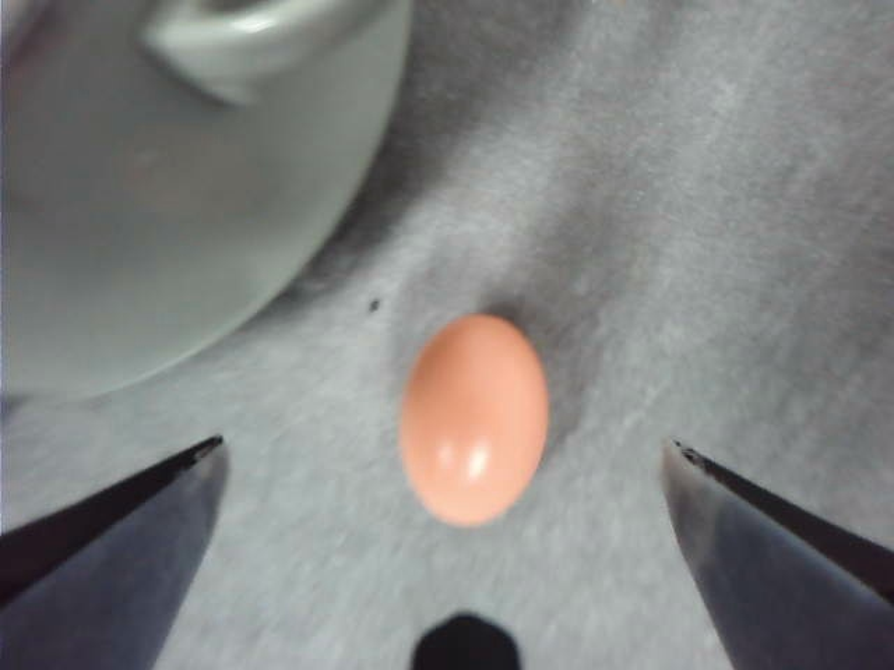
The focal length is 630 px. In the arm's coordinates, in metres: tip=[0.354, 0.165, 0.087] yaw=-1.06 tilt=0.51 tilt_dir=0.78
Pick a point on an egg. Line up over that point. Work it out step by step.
Egg: at (474, 418)
Where the gripper would land: (476, 445)
Offset right in the image ≈ -0.001 m
Offset up in the image ≈ 0.007 m
Image right, in the arm's axes = (cos(yaw), sin(yaw)) = (cos(-1.06), sin(-1.06)) = (0.489, -0.872)
Image up, in the arm's axes = (-sin(yaw), cos(yaw)) = (0.872, 0.489)
Move = offset right × image right + offset up × image up = -0.001 × (0.489, -0.872) + 0.007 × (0.872, 0.489) = (0.006, 0.004) m
Goal = tip + move = (0.354, 0.165) + (0.006, 0.004) = (0.360, 0.169) m
Length of the move = √(0.006² + 0.004²) = 0.007 m
Lined up already (within 0.02 m)? 0.007 < 0.02, so yes
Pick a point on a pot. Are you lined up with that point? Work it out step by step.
Pot: at (168, 182)
Where the gripper would land: (476, 445)
Offset right in the image ≈ -0.052 m
Offset up in the image ≈ 0.052 m
Image right, in the arm's axes = (cos(yaw), sin(yaw)) = (cos(-1.06), sin(-1.06)) = (0.489, -0.872)
Image up, in the arm's axes = (-sin(yaw), cos(yaw)) = (0.872, 0.489)
Move = offset right × image right + offset up × image up = -0.052 × (0.489, -0.872) + 0.052 × (0.872, 0.489) = (0.020, 0.071) m
Goal = tip + move = (0.354, 0.165) + (0.020, 0.071) = (0.374, 0.236) m
Length of the move = √(0.020² + 0.071²) = 0.074 m
Lined up (within 0.02 m)? 0.074 ≥ 0.02, so no
